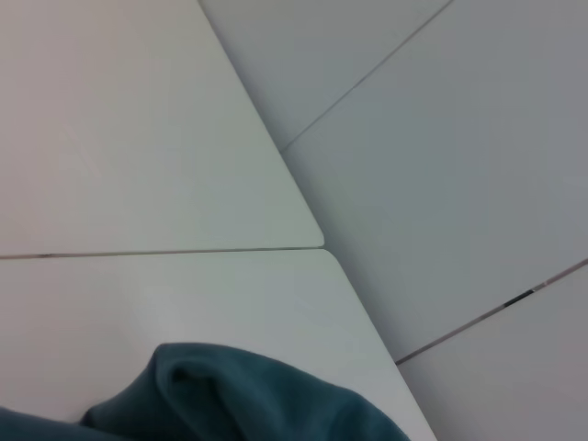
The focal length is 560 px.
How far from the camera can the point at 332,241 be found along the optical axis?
854 millimetres

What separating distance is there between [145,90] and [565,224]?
1.773 feet

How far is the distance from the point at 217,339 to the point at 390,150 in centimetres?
40.2

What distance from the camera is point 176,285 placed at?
0.549 meters

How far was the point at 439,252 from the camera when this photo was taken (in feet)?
2.530

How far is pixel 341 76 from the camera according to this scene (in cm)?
84.2

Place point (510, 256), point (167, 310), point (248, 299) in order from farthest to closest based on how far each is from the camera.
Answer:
point (510, 256) > point (248, 299) > point (167, 310)

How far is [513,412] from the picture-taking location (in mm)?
727

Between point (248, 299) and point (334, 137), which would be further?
point (334, 137)

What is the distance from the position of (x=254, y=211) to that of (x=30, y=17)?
335 millimetres

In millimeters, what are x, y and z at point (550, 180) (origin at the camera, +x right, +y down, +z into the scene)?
(321, -54, 691)

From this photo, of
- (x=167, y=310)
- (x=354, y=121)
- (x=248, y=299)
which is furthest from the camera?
(x=354, y=121)

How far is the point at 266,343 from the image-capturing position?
59.8 centimetres

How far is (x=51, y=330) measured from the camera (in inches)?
16.73

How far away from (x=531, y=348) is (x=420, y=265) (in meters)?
0.173

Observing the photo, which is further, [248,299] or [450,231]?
[450,231]

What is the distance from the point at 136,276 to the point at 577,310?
51.7cm

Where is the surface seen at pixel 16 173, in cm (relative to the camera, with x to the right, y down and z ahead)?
(-23.2, -4.4, 48.4)

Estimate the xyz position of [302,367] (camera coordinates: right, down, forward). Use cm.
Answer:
(1.6, 15.8, 61.7)

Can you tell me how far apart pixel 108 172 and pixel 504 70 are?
0.499 m

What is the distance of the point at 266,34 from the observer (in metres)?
0.910

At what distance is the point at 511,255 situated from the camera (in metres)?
0.719

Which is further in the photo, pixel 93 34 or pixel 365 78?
pixel 365 78
